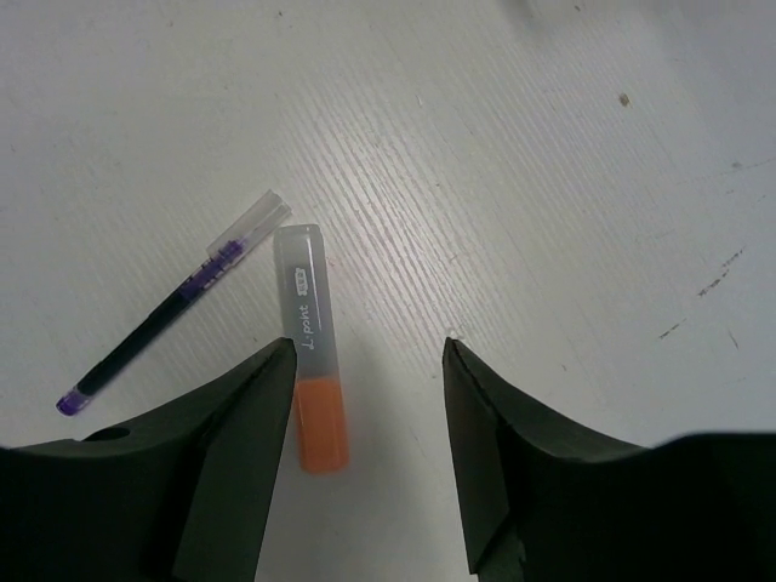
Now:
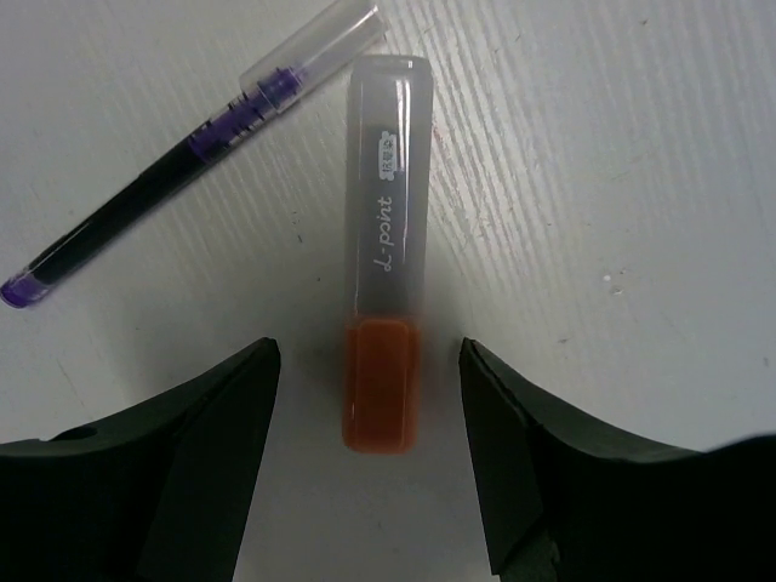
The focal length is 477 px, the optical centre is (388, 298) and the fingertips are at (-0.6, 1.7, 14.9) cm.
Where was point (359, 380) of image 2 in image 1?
[304, 422]
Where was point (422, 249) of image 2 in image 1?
[332, 332]
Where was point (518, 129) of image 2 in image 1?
[379, 253]
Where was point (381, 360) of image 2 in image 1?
[316, 407]
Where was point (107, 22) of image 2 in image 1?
[121, 228]
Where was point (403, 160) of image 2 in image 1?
[311, 282]
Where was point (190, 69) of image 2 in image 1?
[175, 247]
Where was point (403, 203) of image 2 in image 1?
[315, 307]
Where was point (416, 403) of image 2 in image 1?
[344, 434]
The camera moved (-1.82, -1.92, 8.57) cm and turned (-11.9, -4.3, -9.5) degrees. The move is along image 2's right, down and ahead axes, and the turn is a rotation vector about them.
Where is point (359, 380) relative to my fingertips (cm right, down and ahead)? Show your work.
Same point in image 1: (304, 422)
Lens distortion: small
With the camera's turn undone = (304, 422) rotated by (11.9, 4.3, 9.5) degrees = (332, 308)
Parallax in y = 308 − 380 = -72 px
Pixels from centre = 308 − 298 = 10 px
Depth = (focal length × move down − pixels from centre × move ahead) ÷ parallax = (477 × (-1.92) − 10 × 8.57) ÷ (-72) = (-915.84 − 85.7) ÷ (-72) = -1001.54 ÷ (-72) = 13.9 cm
Right of the camera = (x − centre x) × depth ÷ focal length = (359 − 388) × 13.9 ÷ 477 = -0.8 cm
Down from the camera = (y − centre y) × depth ÷ focal length = (380 − 298) × 13.9 ÷ 477 = 2.4 cm
From the fingertips = (right, down, depth) − fingertips = (-0.8, 2.4, 13.9) − (-0.6, 1.7, 14.9) = (-0.2, 0.7, -1.0) cm
If I closed now, would that point be between the fingertips? yes
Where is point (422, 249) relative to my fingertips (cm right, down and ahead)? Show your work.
Same point in image 1: (332, 332)
Lens distortion: small
With the camera's turn undone = (332, 332) rotated by (11.9, 4.3, 9.5) degrees = (371, 226)
Parallax in x = 371 − 422 = -51 px
Pixels from centre = 371 − 388 = -17 px
Depth = (focal length × move right − pixels from centre × move ahead) ÷ parallax = (477 × (-1.82) − (-17) × 8.57) ÷ (-51) = (-868.14 − (-145.69)) ÷ (-51) = -722.45 ÷ (-51) = 14.2 cm
Right of the camera = (x − centre x) × depth ÷ focal length = (422 − 388) × 14.2 ÷ 477 = 1.0 cm
Down from the camera = (y − centre y) × depth ÷ focal length = (249 − 298) × 14.2 ÷ 477 = -1.5 cm
From the fingertips = (right, down, depth) − fingertips = (1.0, -1.5, 14.2) − (-0.6, 1.7, 14.9) = (1.6, -3.2, -0.7) cm
If I closed now, would that point be between the fingertips? no
